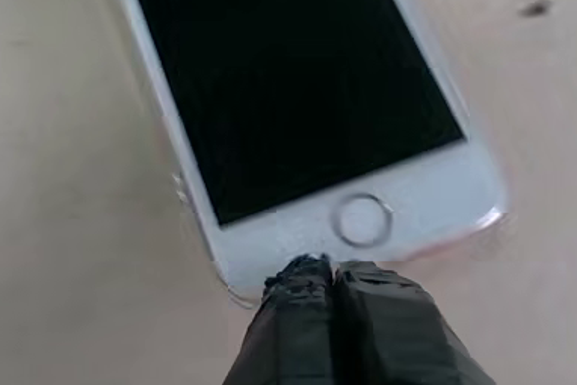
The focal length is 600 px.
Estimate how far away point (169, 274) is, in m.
0.122
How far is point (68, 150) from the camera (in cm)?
13.1
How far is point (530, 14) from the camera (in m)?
0.140
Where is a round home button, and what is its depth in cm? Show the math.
Position in the image: (361, 218)
Edges: (333, 220), (391, 220)
Span in pixels = 391 - 333 = 58 px
Physical span: about 1.2 cm
Distance from the camera = focal length * physical span / span in pixels = 600 * 1.2 / 58 = 12.4 cm
